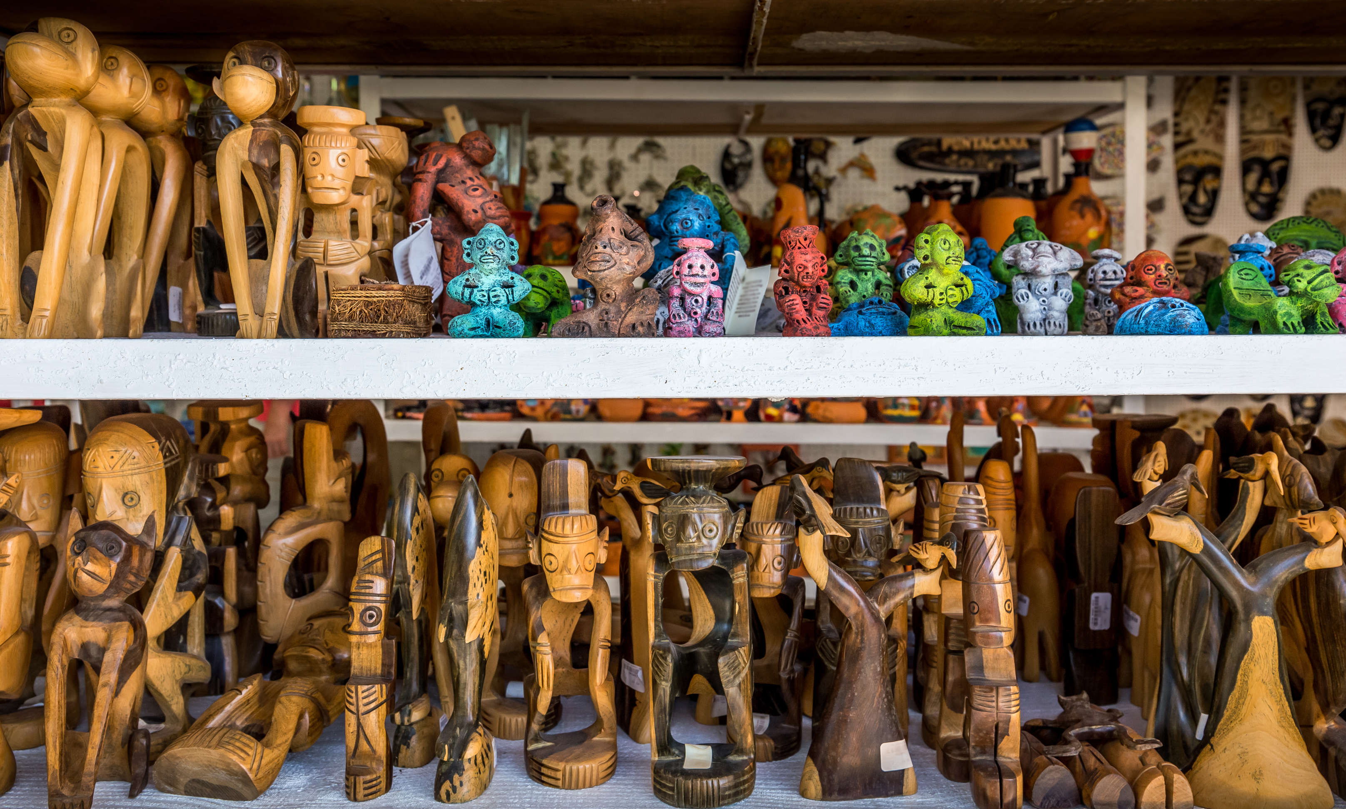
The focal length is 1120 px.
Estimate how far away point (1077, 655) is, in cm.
98.9
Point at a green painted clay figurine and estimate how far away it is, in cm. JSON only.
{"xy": [940, 287], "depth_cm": 86.7}
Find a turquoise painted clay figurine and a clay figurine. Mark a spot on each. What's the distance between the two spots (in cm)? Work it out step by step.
Turquoise painted clay figurine: at (489, 287), depth ≈ 85.2 cm
Clay figurine: at (613, 278), depth ≈ 86.8 cm
Offset in the image plane ≈ 9.4 cm
Depth offset = 86.8 - 85.2 = 1.6 cm
Distance = √(offset in the image plane² + depth offset²) = √(9.4² + 1.6²) = 9.5 cm
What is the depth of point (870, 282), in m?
0.928
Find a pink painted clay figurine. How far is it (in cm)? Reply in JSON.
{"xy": [695, 292], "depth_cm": 85.6}
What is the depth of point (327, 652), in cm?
94.1
